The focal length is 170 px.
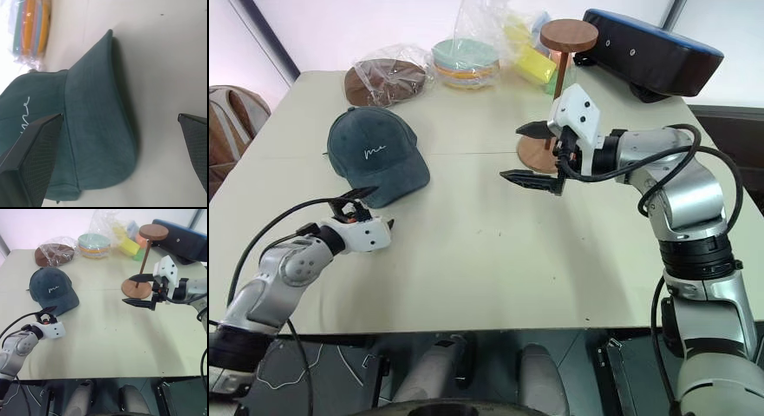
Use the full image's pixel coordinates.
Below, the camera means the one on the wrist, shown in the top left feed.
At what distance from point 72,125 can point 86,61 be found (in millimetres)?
64

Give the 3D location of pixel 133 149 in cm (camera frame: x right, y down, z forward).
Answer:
(2.2, 3.4, 12.5)

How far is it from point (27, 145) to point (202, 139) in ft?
0.243

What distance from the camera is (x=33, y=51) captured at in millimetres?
483

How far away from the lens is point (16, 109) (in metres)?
0.197

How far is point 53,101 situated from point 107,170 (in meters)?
0.092

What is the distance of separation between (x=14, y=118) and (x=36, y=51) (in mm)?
348

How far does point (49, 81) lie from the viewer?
0.210 meters

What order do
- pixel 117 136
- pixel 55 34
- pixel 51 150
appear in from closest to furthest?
pixel 51 150, pixel 117 136, pixel 55 34

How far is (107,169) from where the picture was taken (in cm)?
15.4

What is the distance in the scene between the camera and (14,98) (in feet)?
0.674

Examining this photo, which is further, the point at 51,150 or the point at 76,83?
the point at 76,83

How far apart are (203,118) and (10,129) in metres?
0.198

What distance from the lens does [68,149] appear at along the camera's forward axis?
0.586ft

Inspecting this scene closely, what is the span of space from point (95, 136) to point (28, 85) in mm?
120

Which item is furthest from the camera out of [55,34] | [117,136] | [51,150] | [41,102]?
[55,34]

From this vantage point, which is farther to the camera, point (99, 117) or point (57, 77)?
point (57, 77)

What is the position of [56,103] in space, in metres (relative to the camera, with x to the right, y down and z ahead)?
(-0.051, 0.000, 0.186)

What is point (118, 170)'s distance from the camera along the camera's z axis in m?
0.145

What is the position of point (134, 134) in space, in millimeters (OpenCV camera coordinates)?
(26, 26, 141)

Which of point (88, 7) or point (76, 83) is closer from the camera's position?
point (76, 83)

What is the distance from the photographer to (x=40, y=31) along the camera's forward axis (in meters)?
0.450

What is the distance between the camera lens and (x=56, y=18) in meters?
0.418
